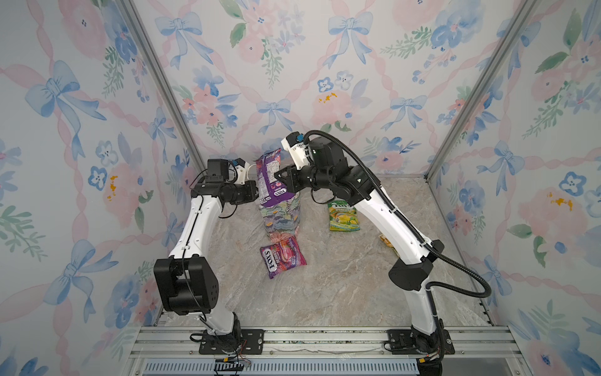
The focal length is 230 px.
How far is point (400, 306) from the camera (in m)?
0.83
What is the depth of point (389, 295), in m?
0.85
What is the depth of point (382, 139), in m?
1.10
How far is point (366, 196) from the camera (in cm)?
48.9
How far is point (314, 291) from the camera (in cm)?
86.3
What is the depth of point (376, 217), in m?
0.51
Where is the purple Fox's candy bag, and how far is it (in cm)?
(284, 254), 91.2 cm
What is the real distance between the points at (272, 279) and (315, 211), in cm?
36.4
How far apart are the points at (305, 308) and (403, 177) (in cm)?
83.6
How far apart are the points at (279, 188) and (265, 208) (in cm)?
13.7
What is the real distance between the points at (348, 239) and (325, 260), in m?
0.14
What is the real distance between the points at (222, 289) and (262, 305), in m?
0.16
